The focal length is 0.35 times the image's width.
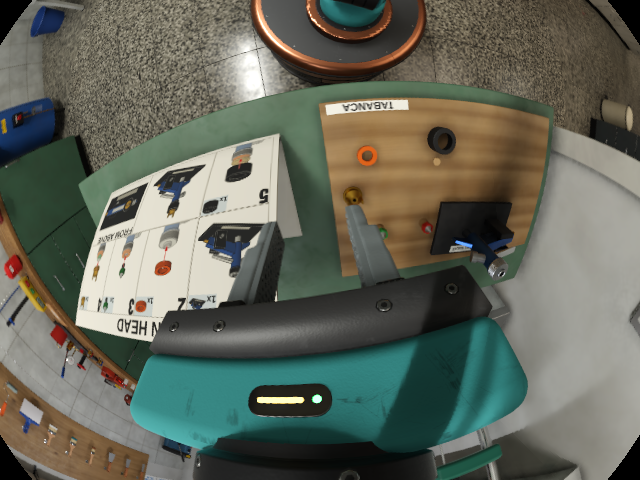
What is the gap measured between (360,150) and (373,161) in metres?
0.03

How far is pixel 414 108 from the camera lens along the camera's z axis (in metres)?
0.29

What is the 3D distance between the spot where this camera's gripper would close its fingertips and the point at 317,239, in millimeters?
285

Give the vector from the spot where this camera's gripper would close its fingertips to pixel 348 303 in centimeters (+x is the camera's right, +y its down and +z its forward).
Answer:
(1.2, 2.7, -9.1)

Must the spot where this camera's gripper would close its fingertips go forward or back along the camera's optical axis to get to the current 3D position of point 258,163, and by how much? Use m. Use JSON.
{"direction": "forward", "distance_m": 0.144}

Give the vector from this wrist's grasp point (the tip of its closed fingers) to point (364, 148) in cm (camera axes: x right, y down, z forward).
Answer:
(7.3, -13.2, 17.2)

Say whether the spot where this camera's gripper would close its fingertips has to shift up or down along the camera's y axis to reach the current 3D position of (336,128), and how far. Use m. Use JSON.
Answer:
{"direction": "up", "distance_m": 0.161}

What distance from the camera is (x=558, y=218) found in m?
0.35

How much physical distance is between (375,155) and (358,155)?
2.7cm

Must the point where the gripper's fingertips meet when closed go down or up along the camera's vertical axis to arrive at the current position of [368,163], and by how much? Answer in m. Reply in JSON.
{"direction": "up", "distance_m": 0.112}

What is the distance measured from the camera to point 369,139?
32.4 centimetres

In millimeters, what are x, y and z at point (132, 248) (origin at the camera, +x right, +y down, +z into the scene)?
(-291, 13, 265)

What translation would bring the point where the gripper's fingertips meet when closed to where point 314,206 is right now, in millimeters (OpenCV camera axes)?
(-5, -50, 247)

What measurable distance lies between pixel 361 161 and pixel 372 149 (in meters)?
0.03

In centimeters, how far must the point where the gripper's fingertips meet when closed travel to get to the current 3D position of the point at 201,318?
10.0

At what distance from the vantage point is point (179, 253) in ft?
0.81

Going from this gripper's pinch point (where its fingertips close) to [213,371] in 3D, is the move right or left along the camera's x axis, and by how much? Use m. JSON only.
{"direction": "left", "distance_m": 0.024}

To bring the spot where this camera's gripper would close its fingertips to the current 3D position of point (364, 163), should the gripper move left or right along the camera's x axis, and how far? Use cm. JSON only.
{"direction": "right", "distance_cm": 7.5}

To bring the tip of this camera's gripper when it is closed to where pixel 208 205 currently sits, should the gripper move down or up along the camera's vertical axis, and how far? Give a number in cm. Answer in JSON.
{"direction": "up", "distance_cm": 3.7}

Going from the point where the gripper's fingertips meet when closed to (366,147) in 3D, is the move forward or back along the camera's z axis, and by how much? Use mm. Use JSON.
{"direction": "forward", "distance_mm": 172}
